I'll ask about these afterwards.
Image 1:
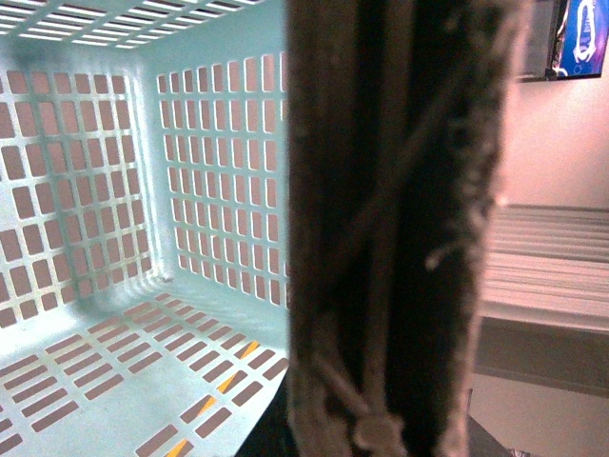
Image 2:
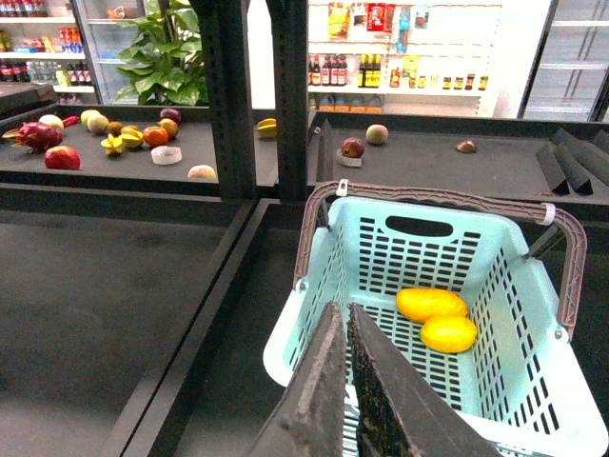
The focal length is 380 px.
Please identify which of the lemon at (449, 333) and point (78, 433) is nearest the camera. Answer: point (78, 433)
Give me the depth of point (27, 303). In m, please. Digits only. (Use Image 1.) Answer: 0.281
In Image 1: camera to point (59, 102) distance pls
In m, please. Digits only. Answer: 0.270
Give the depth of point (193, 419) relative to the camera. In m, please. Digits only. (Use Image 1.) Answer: 0.236
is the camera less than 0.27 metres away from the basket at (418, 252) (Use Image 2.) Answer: No
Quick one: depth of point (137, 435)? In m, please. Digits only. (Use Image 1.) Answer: 0.225
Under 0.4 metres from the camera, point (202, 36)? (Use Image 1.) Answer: Yes
